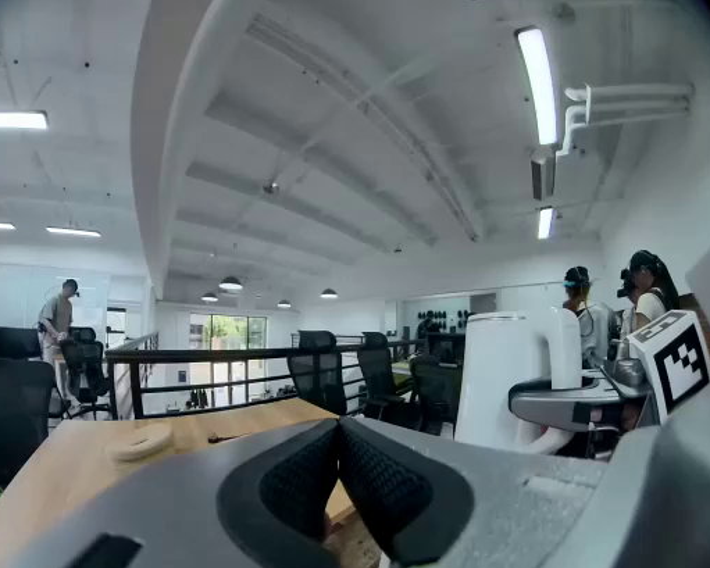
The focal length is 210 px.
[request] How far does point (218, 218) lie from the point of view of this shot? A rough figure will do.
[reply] about 4.0 meters
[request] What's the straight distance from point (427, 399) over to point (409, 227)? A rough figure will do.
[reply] about 4.1 meters
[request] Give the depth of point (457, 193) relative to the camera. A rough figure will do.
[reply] about 3.3 meters
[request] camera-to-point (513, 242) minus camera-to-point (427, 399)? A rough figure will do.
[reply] about 3.5 meters
